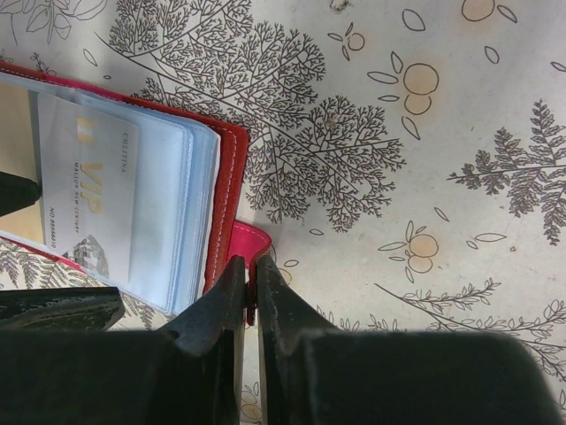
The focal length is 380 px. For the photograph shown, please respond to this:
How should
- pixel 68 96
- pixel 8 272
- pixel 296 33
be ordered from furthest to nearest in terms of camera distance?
pixel 8 272
pixel 68 96
pixel 296 33

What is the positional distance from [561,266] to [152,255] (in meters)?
0.161

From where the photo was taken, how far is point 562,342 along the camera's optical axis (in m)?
0.146

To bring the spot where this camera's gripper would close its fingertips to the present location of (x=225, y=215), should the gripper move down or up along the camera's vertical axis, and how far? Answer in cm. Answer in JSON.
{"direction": "up", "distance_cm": 1.9}

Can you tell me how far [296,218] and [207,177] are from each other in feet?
0.133

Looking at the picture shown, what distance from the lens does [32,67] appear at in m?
0.171

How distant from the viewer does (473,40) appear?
4.75 inches

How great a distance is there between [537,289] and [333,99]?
9.9cm

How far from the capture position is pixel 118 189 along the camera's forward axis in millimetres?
167

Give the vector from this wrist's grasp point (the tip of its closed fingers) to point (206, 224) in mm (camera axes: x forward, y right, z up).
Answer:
(16, -21, 15)

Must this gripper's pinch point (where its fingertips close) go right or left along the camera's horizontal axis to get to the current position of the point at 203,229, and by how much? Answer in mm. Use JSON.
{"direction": "left", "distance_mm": 22}

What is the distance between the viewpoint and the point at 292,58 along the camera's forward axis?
0.450 ft

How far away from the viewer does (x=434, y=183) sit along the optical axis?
13.9 cm

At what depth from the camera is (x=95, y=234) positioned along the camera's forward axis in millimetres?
181

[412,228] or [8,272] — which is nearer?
[412,228]

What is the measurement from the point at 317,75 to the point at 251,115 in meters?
0.029

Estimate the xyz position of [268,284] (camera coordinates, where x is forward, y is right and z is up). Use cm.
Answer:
(10.8, -0.4, -2.0)

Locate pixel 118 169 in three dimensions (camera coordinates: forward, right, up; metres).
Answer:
(0.164, -0.073, 0.019)

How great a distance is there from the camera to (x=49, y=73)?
16.9cm

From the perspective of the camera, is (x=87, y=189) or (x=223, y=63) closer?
(x=223, y=63)

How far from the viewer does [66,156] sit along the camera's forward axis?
17.0 centimetres

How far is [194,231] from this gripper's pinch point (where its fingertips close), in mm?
33

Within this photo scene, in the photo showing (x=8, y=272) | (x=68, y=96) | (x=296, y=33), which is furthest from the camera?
(x=8, y=272)

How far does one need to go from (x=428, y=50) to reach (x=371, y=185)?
0.158ft

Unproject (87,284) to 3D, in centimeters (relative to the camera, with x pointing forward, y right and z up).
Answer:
(21.4, -11.4, -4.2)

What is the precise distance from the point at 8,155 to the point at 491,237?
0.220 meters
